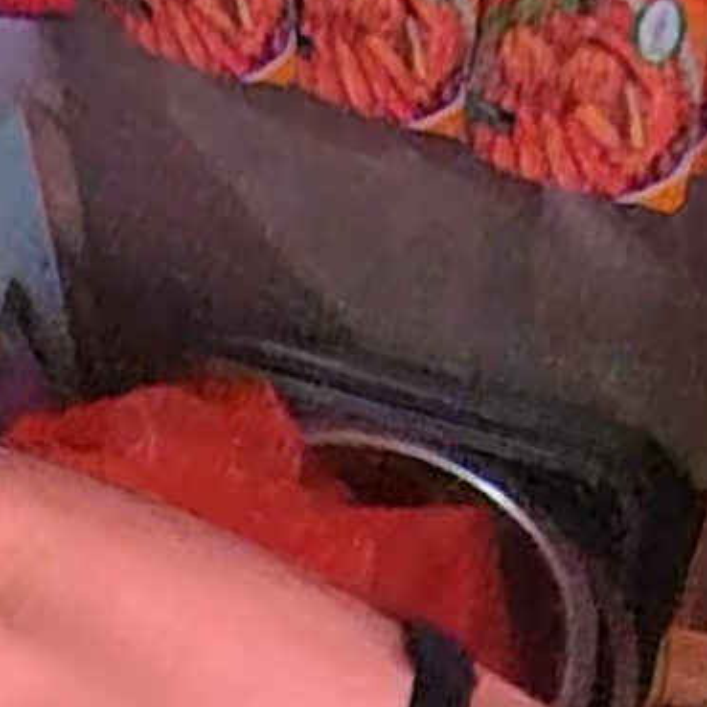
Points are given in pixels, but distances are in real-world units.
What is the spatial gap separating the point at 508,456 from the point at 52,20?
45.9 centimetres

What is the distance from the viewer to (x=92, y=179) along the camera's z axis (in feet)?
3.852

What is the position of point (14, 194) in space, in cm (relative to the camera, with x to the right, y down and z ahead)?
(-25.7, -12.0, 118.2)

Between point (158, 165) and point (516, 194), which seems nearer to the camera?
point (516, 194)

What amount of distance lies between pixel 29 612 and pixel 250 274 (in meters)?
0.754

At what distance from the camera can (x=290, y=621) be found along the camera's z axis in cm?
44.8

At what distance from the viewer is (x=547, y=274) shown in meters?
1.040

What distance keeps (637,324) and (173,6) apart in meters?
0.385

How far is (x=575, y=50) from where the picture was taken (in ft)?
3.005

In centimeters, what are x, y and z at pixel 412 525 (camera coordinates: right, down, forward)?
(3.7, 10.9, 96.5)

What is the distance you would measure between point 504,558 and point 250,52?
0.392 meters

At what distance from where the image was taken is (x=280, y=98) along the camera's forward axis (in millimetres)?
1085

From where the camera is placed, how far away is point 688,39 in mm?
895

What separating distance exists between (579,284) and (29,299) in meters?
0.439

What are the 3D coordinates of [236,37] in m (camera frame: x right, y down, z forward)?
(-0.080, -0.215, 1.069)

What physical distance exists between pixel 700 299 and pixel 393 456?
0.234m

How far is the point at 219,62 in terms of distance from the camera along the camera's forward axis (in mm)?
1095

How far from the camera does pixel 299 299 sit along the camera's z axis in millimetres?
1163

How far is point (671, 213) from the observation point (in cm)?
93.4

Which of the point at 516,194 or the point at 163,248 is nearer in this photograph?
the point at 516,194
